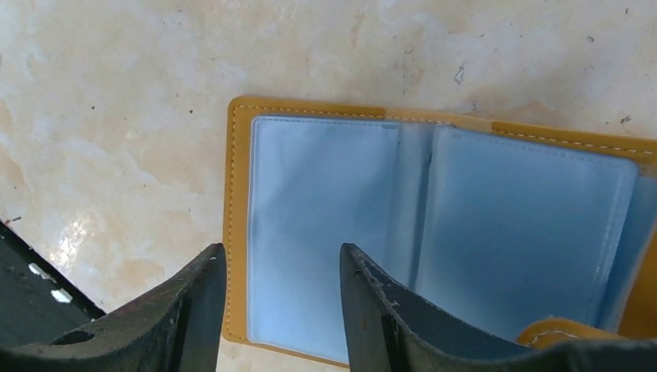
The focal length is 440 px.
Has the spot at (527, 254) got more than 0.06 m of space between it and the camera? True or false? True.
Measure the spot at (194, 64) to the spot at (310, 218), straight line. Give it in m. Roughly is fine. I get 0.08 m.
Say how far the spot at (580, 162) is from the spot at (263, 9). Give it in m. Roughly is fine. Just about 0.12 m.
What's the straight distance from the spot at (527, 254) over to the spot at (494, 84)? Give it in m. Roughly is fine. 0.06 m or so.
